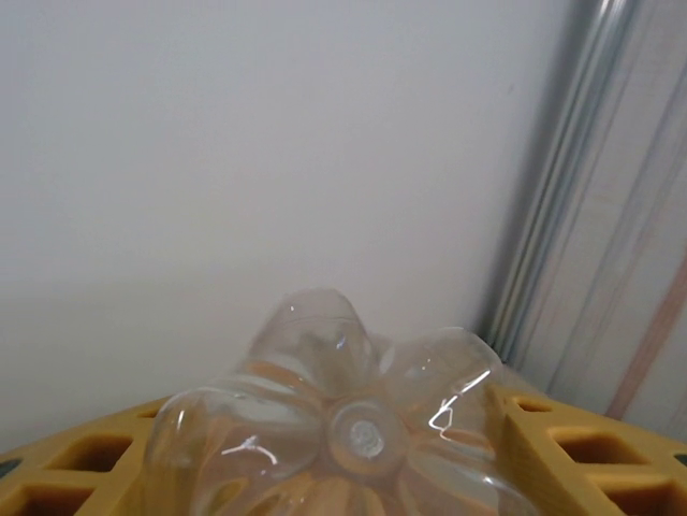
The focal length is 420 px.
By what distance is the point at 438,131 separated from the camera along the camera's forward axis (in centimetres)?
68.6

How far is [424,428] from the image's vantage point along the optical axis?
0.234ft

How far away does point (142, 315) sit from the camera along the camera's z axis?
0.54 meters

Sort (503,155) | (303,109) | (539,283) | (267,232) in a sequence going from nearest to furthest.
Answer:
(303,109), (267,232), (503,155), (539,283)

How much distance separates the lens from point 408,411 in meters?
0.08

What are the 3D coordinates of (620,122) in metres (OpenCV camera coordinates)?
(0.475, -0.224, 0.697)

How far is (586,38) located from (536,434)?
0.86 m

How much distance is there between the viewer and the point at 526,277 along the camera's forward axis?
871mm

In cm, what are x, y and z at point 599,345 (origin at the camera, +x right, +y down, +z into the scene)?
(48.6, 16.8, 77.3)

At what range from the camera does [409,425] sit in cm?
7.3

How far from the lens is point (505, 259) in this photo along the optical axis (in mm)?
909

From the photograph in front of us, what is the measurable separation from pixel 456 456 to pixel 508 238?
898mm

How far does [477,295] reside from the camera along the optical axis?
948mm

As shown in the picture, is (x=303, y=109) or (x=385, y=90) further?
(x=385, y=90)

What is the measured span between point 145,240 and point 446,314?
2.094ft

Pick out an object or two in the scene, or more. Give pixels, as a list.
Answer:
- clear bottle (345, 419)

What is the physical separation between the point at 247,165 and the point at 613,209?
628 mm

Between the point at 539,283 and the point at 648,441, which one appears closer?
the point at 648,441
